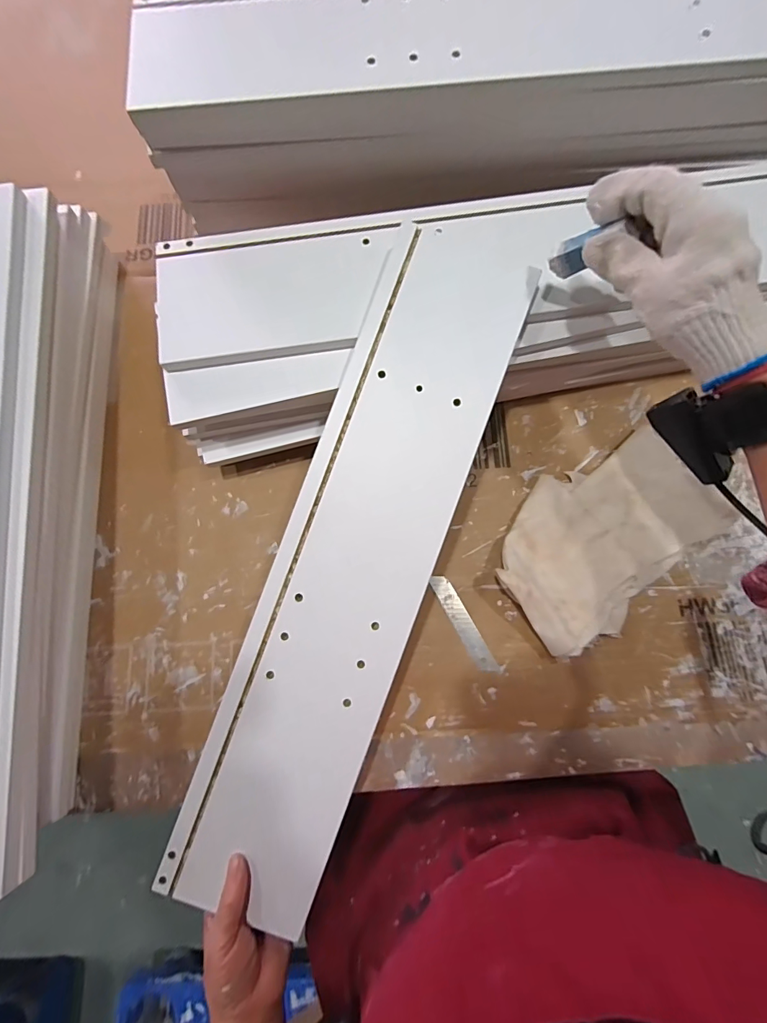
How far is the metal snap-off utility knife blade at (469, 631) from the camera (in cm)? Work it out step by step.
Edges: (434, 576), (492, 673)
Real size: about 10.5 cm
Size in pixels = sqrt((492 - 434)^2 + (673 - 576)^2) = 113 px
Focal length: about 420 px
Distance = focal length * real size / size in pixels = 420 * 10.5 / 113 = 39.0 cm
